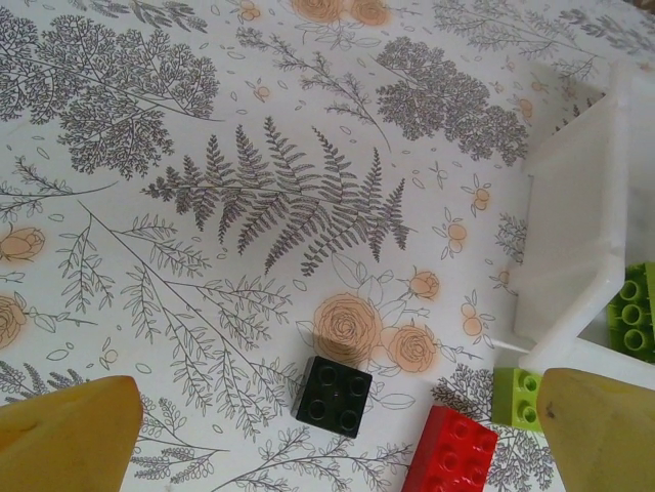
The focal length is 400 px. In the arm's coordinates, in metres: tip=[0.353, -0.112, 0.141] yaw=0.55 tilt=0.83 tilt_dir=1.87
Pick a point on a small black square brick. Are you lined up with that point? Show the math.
Small black square brick: pixel (335, 395)
Where the gripper would land, going straight down: (274, 391)
Gap right in the image ≈ 0.027 m
Gap up in the image ≈ -0.001 m
Image right, in the arm's axes = (cos(yaw), sin(yaw)) = (cos(0.55), sin(0.55)) = (0.853, 0.523)
Image up, in the arm's axes = (-sin(yaw), cos(yaw)) = (-0.523, 0.853)
Move = gap right * image right + gap up * image up = 0.027 * (0.853, 0.523) + (-0.001) * (-0.523, 0.853) = (0.024, 0.013) m
Target = tip + move = (0.353, -0.112) + (0.024, 0.013) = (0.377, -0.099) m
Distance to move = sqrt(0.024^2 + 0.013^2) = 0.027 m
Lined up (within 0.02 m)? 0.027 >= 0.02, so no
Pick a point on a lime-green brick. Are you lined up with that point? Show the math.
Lime-green brick: pixel (515, 395)
Where the gripper would land, going straight down: (274, 391)
Gap right in the image ≈ 0.129 m
Gap up in the image ≈ -0.003 m
Image right, in the arm's axes = (cos(yaw), sin(yaw)) = (cos(0.55), sin(0.55)) = (0.853, 0.523)
Image up, in the arm's axes = (-sin(yaw), cos(yaw)) = (-0.523, 0.853)
Move = gap right * image right + gap up * image up = 0.129 * (0.853, 0.523) + (-0.003) * (-0.523, 0.853) = (0.112, 0.065) m
Target = tip + move = (0.353, -0.112) + (0.112, 0.065) = (0.465, -0.047) m
Distance to move = sqrt(0.112^2 + 0.065^2) = 0.129 m
Lined up (within 0.02 m)? 0.129 >= 0.02, so no
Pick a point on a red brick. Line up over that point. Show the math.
Red brick: pixel (450, 456)
Where the gripper would land, going straight down: (274, 391)
Gap right in the image ≈ 0.086 m
Gap up in the image ≈ -0.032 m
Image right, in the arm's axes = (cos(yaw), sin(yaw)) = (cos(0.55), sin(0.55)) = (0.853, 0.523)
Image up, in the arm's axes = (-sin(yaw), cos(yaw)) = (-0.523, 0.853)
Move = gap right * image right + gap up * image up = 0.086 * (0.853, 0.523) + (-0.032) * (-0.523, 0.853) = (0.090, 0.018) m
Target = tip + move = (0.353, -0.112) + (0.090, 0.018) = (0.443, -0.094) m
Distance to move = sqrt(0.090^2 + 0.018^2) = 0.092 m
Lined up to begin with (within 0.02 m)? 0.092 >= 0.02, so no
